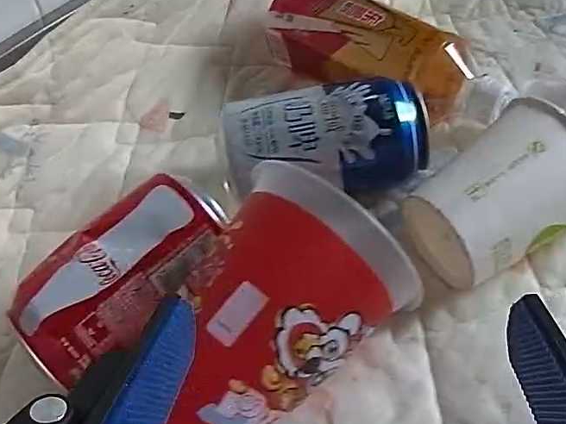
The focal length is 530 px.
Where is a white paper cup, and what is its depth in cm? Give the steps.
Pixel: (507, 195)
Opposite edges: (466, 145), (530, 251)
Apparent span = √((530 − 466)² + (251 − 145)²) = 124 px
Real span ≈ 5.8 cm
Depth = focal length × real span ÷ apparent span = 530 × 5.8 ÷ 124 = 24.8 cm
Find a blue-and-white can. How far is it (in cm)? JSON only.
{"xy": [326, 134], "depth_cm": 27.6}
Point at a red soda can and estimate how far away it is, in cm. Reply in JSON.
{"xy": [115, 272], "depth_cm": 20.8}
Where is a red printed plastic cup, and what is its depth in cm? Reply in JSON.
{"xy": [296, 324], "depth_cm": 17.9}
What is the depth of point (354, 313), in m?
0.191
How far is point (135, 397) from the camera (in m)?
0.080
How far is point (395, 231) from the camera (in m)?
0.288
